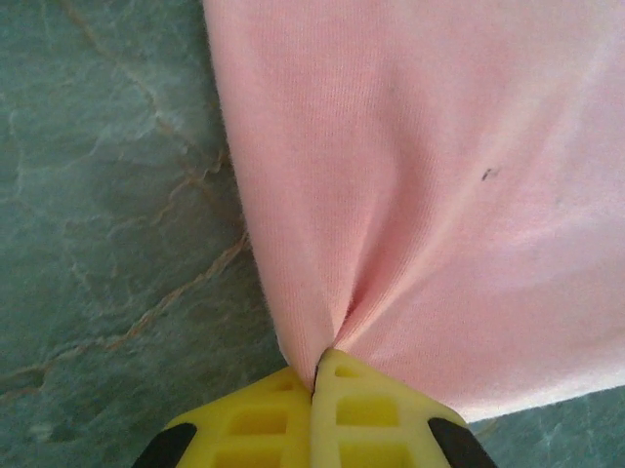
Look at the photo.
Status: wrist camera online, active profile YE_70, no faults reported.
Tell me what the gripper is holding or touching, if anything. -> The gripper is pinching a piece of pink fabric.
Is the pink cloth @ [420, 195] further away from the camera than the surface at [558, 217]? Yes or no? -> No.
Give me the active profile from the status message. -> YE_70
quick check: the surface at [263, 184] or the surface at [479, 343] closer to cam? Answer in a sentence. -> It looks like the surface at [263, 184] is nearer.
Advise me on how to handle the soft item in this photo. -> Grip it firmly but gently by an edge and lift slowly so it doesn't slip or stretch.
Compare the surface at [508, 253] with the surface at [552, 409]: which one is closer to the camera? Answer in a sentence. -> The surface at [508, 253] is closer.
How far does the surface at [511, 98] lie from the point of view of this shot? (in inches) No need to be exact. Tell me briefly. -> 4 inches or so.
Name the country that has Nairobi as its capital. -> Nairobi is the capital of Kenya.
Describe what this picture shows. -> A yellow gripper pinches the edge of a piece of pink fabric lying on a dark green, marble-patterned surface with brownish veins.
